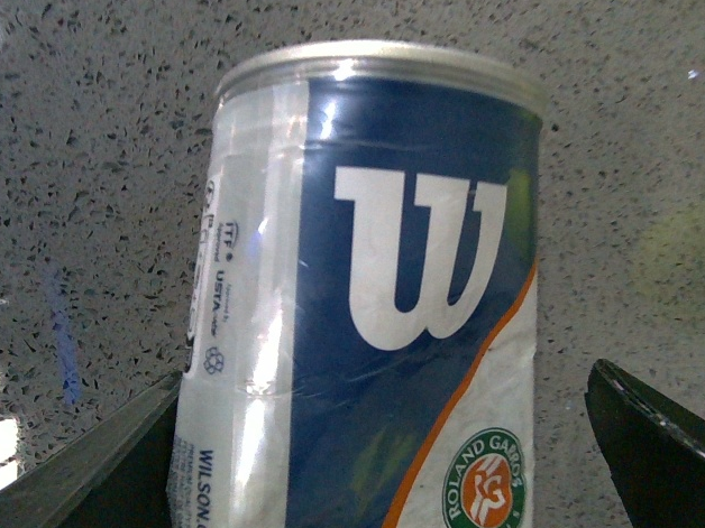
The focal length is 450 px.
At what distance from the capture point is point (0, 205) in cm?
11.7

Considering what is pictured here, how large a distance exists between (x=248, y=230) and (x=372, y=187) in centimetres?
2.1

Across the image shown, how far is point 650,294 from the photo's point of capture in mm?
172

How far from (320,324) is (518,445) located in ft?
0.15

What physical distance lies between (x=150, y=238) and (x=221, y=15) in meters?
0.07

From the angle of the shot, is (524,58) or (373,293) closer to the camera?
(373,293)

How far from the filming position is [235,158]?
75 mm

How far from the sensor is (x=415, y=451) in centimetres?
7.5

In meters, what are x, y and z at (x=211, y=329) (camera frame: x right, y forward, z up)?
(-0.023, 0.074, -0.011)

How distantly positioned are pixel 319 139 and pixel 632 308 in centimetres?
15.6

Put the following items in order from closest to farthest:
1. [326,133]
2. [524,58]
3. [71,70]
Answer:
[326,133], [71,70], [524,58]

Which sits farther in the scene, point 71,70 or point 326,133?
point 71,70

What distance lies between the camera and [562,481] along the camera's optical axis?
0.16 meters

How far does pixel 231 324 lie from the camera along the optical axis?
7.2 cm

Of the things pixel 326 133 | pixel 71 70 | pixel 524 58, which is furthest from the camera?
pixel 524 58

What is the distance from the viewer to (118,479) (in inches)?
2.71

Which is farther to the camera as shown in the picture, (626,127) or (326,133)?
(626,127)

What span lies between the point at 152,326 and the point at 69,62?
75 mm

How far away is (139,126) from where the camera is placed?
0.407 ft

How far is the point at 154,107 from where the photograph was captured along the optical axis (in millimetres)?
125

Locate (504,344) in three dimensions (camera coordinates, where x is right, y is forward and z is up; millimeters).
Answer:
(28, 81, -15)

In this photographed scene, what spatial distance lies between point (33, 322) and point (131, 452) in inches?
2.85

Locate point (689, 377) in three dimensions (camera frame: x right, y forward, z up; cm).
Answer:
(13.4, 17.5, -4.5)
